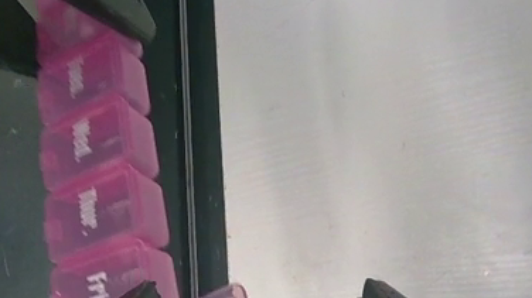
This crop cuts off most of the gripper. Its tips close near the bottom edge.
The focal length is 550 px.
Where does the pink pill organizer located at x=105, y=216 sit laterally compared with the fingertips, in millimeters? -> From here, 54 mm to the left.
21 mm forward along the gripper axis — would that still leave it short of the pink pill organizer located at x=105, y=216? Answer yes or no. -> yes
